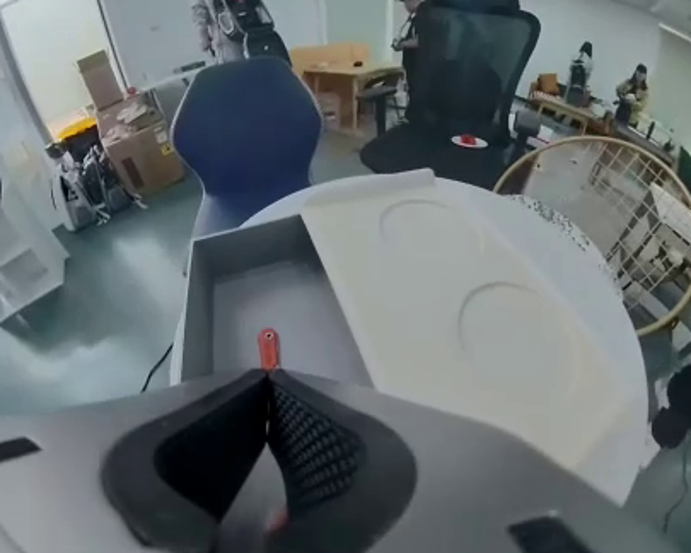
The lid @ (463, 308) vs the box @ (205, 272): is the first one nearer the camera?
=> Yep
The lid @ (463, 308) is how far from point (255, 9), in centimeters?
=> 203 cm
If you measured straight from point (154, 331) to the box @ (205, 272) with a ruler, what would you get, in centimeters?
=> 96 cm
Does the camera see point (476, 200) from a shorter distance than point (384, 58)?
=> Yep
How far away does point (84, 171) sit from the point where this was shot, in centimeters?
=> 105 cm
Length of the straight line joining point (309, 11) and point (53, 323), in centimeters?
=> 372 cm
